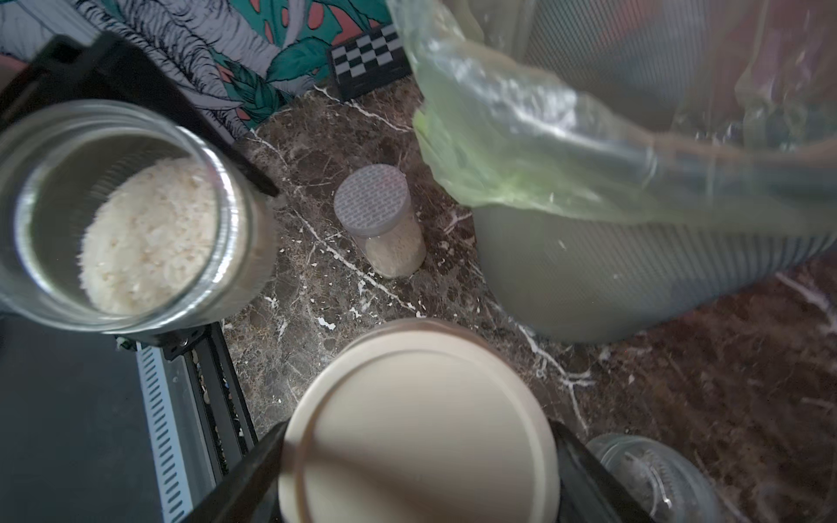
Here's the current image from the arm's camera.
Q1. Suppose the beige lid and the dotted-lid jar were aligned directly in front of the lens, one behind the other. Which would hide the other, the beige lid or the dotted-lid jar?
A1. the beige lid

Q2. Which side of the photo, bottom or top, should a crop start from so that the beige lid disappears before the dotted-lid jar?
A2. bottom

Q3. If a sonar at the camera pinged, whose echo would come back first, the dotted-lid jar or the beige lid?
A3. the beige lid

Q4. Which of the dotted-lid jar or the beige lid has the larger y coordinate if y increases downward in the image?
A4. the beige lid

